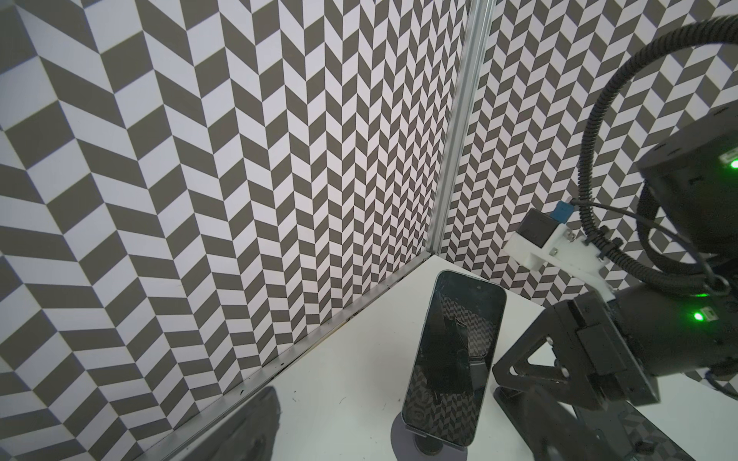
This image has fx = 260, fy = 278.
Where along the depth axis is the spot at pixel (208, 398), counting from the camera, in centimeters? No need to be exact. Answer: around 31 cm
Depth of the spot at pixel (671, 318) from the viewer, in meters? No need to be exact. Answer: around 0.16 m
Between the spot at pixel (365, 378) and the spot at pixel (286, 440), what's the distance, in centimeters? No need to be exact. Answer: around 11 cm
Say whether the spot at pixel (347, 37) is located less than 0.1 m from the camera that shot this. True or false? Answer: false
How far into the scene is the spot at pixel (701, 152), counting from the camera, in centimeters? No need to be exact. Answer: around 13 cm
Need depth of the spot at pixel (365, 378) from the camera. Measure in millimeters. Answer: around 351 mm
